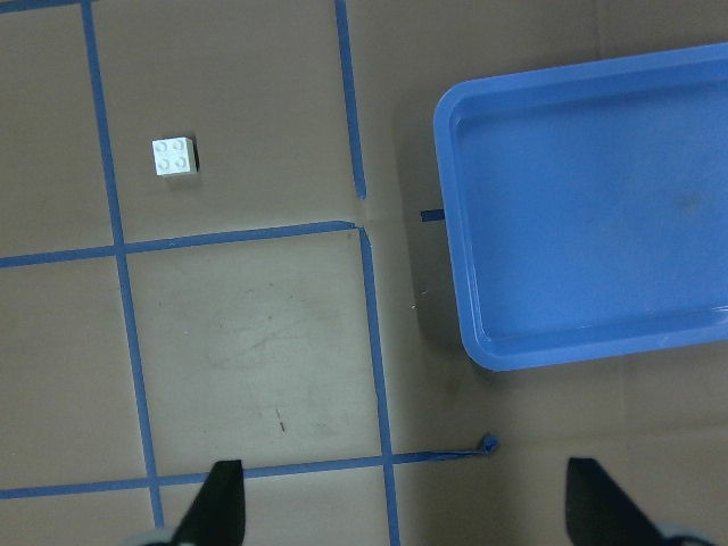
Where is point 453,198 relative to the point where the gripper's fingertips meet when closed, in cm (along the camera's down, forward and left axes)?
(-12.7, 32.1, -6.6)

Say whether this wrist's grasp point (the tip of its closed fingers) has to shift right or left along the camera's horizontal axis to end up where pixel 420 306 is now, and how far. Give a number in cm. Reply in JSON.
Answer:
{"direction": "right", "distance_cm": 4.1}

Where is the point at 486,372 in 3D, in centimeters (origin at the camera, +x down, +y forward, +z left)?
(9.7, 52.7, -11.9)

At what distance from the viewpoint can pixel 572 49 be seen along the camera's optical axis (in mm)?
499

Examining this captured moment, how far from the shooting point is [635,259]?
0.512 meters

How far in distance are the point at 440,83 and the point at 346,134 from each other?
102 mm

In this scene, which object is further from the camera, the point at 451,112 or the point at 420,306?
the point at 420,306

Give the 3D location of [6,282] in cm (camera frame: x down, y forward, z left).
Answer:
(0.7, 52.9, 36.3)

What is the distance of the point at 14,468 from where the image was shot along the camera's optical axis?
1.794 ft

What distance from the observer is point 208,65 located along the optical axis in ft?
1.662

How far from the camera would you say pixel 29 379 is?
0.538m

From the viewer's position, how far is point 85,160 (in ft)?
1.697

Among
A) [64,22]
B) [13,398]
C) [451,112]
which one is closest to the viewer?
[451,112]

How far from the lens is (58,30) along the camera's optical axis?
50.6 centimetres

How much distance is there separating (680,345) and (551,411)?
134 mm

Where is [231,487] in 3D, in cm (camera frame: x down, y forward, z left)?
(5.3, 13.1, 3.4)

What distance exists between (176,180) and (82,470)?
31.6cm

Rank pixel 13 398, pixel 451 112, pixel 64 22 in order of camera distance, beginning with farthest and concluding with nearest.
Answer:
pixel 13 398
pixel 64 22
pixel 451 112

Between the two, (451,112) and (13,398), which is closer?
(451,112)

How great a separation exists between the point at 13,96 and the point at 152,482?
411 millimetres

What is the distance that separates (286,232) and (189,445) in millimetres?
240

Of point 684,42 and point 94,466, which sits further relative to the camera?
point 94,466

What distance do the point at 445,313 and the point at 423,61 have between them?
0.797ft

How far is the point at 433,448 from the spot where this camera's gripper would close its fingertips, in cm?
39.8

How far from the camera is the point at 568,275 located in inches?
20.28

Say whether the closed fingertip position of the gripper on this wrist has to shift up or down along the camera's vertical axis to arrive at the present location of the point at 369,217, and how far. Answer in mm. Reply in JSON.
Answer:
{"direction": "up", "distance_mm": 114}

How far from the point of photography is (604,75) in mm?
467
